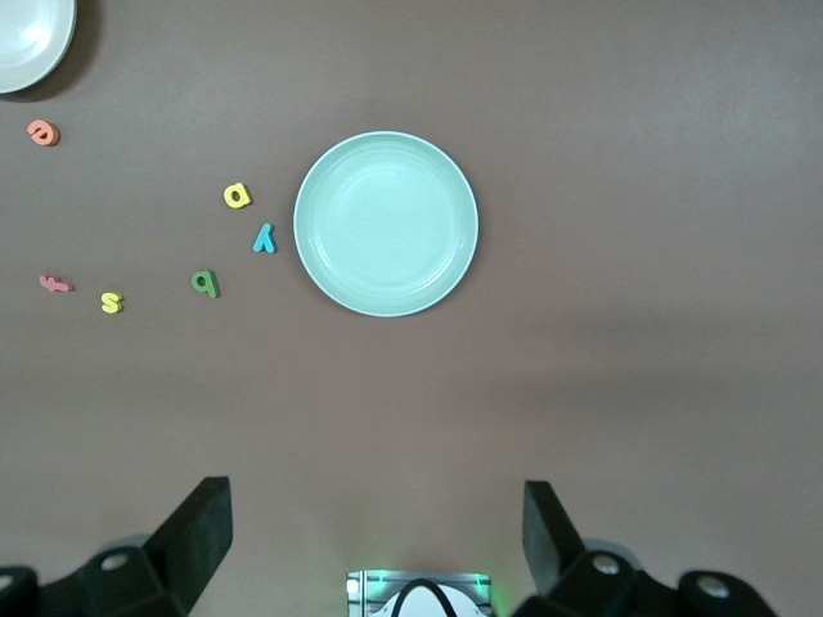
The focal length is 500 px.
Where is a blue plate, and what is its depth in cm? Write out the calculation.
Position in the image: (387, 208)
Edge pixels: (386, 131), (386, 316)
Size in the image = 316 - 131 = 185 px
Real size ≈ 20.0 cm
Depth = focal length · real size / size in the image = 500 · 20.0 / 185 = 54.1 cm
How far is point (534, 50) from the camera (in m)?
0.515
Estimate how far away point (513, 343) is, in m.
0.593
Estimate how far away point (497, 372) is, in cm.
60.2
